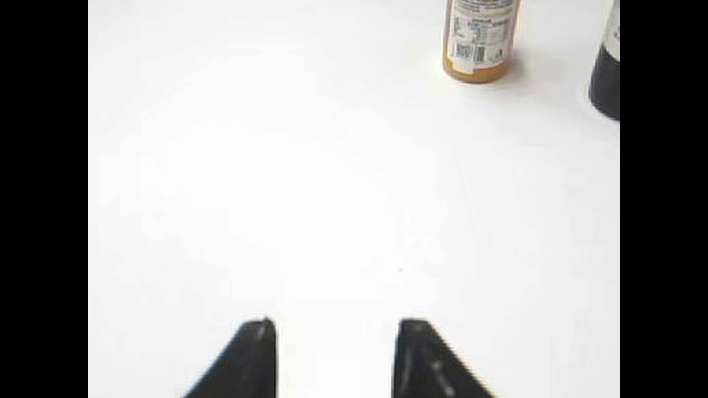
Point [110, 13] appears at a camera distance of 53.4cm.
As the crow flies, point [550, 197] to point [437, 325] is 11.2cm.
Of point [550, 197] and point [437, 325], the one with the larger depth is point [550, 197].
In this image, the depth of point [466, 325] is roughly 34.3cm.
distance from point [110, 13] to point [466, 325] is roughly 38.1cm
